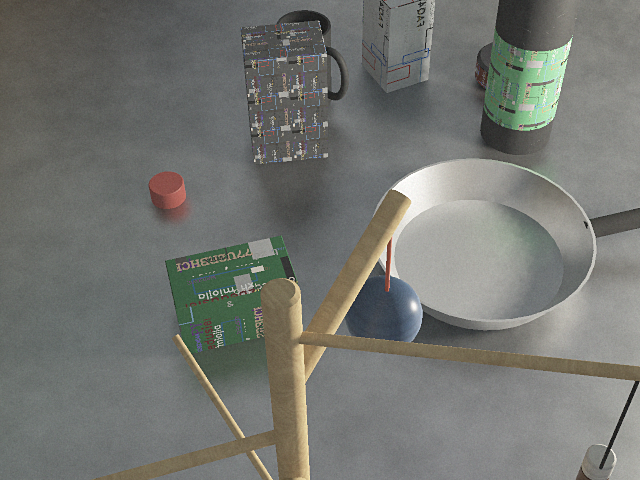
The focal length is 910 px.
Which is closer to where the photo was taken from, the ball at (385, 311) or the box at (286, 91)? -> ball
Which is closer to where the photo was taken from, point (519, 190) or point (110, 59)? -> point (519, 190)
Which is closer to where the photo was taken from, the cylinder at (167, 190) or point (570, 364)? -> point (570, 364)
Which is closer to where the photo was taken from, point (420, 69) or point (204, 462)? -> point (204, 462)
